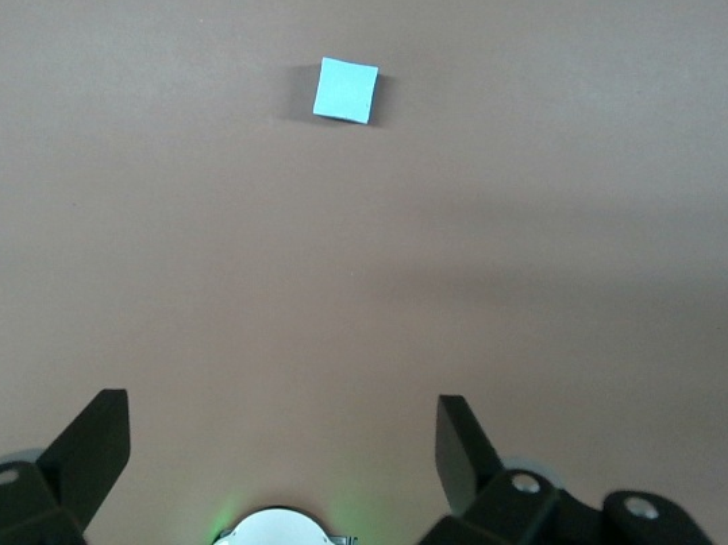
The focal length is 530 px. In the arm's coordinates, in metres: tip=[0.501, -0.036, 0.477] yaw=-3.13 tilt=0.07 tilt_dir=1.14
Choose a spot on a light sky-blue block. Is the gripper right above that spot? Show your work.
Light sky-blue block: at (346, 85)
Going straight down, the gripper lands at: (320, 217)
Offset right in the image ≈ 0.032 m
Offset up in the image ≈ 0.149 m
Image right, in the arm's axes = (cos(yaw), sin(yaw)) = (cos(-3.13), sin(-3.13)) = (-1.000, -0.012)
Image up, in the arm's axes = (-sin(yaw), cos(yaw)) = (0.012, -1.000)
Move = offset right × image right + offset up × image up = 0.032 × (-1.000, -0.012) + 0.149 × (0.012, -1.000) = (-0.030, -0.149) m
Target = tip + move = (0.501, -0.036) + (-0.030, -0.149) = (0.471, -0.185) m
Length of the move = √((-0.030)² + (-0.149)²) = 0.152 m
Lined up (within 0.02 m)? 0.152 ≥ 0.02, so no
